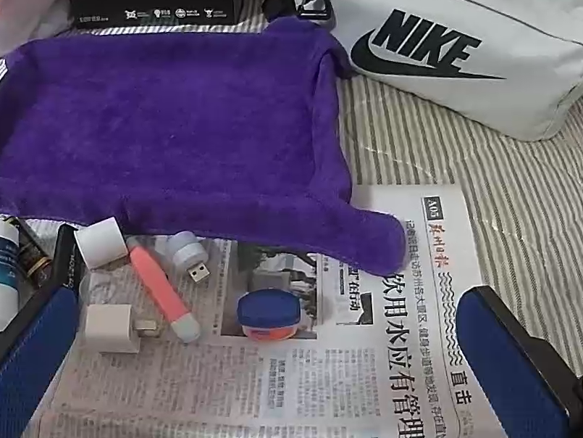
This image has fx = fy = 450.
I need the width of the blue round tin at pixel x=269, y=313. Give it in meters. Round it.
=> Probably around 0.04 meters.
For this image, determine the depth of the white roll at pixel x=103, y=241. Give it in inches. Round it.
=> 11 inches from the camera.
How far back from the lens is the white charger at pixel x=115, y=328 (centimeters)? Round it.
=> Maybe 24 centimeters.
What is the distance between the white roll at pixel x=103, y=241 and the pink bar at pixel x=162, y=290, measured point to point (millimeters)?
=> Straight line: 53 millimeters.
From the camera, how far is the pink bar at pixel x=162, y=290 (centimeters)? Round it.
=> Estimated at 27 centimeters.
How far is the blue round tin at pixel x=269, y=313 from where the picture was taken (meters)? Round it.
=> About 0.24 meters.
